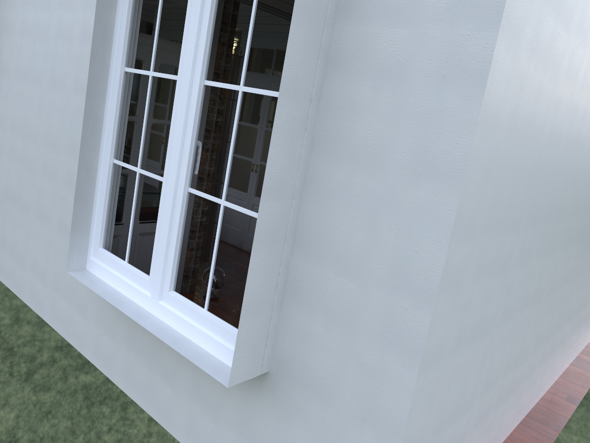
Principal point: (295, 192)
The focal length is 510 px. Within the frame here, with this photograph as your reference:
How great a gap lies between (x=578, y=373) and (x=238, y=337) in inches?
156

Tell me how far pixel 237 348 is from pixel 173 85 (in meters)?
2.73

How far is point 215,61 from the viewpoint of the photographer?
4549mm

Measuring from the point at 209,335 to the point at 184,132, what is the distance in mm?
1016

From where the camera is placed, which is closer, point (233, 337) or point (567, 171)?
point (233, 337)

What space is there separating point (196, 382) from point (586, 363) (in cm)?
409

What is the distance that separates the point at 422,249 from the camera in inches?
74.8

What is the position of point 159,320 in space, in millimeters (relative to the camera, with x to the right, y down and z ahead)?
(-722, 677, 2714)

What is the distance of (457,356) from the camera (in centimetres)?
222

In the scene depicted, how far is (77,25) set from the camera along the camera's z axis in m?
3.55

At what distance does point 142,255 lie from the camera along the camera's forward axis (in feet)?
14.6

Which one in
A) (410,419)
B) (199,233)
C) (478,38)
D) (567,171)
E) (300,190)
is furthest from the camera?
(199,233)

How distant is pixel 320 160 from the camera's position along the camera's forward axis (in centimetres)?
220

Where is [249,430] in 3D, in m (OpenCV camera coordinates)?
(-0.22, 1.16, 2.49)

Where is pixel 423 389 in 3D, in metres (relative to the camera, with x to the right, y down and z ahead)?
(0.50, 0.77, 1.99)

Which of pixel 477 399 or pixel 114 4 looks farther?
pixel 114 4

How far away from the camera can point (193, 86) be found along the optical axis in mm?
2555

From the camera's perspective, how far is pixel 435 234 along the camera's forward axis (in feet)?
6.12

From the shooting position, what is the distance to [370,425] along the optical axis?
2.05 metres

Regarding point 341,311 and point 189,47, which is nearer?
point 341,311

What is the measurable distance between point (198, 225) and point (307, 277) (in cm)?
275

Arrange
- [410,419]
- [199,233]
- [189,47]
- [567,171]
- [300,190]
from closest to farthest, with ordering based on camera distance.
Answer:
1. [410,419]
2. [300,190]
3. [189,47]
4. [567,171]
5. [199,233]

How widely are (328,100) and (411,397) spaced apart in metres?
1.22
